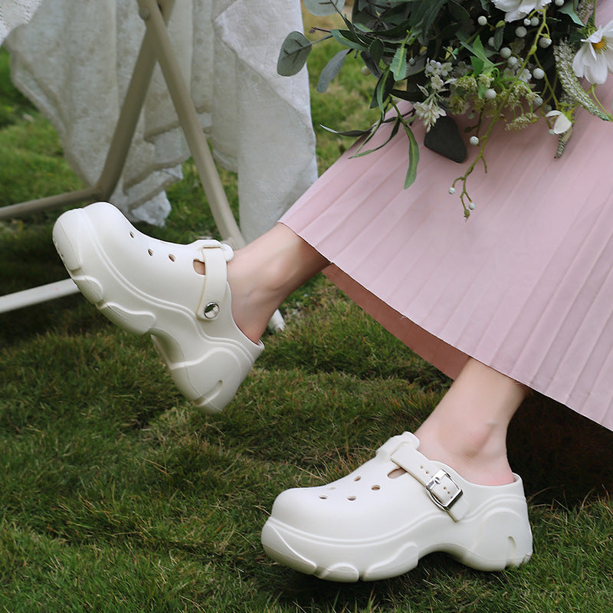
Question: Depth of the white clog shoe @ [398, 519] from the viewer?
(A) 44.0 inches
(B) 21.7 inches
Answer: (A) 44.0 inches

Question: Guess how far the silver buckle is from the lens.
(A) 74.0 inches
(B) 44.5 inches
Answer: (B) 44.5 inches

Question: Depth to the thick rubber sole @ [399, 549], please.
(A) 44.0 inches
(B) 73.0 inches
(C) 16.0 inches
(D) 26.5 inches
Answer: (A) 44.0 inches

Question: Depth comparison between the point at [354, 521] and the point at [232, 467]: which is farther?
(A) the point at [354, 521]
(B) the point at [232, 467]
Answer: (B) the point at [232, 467]

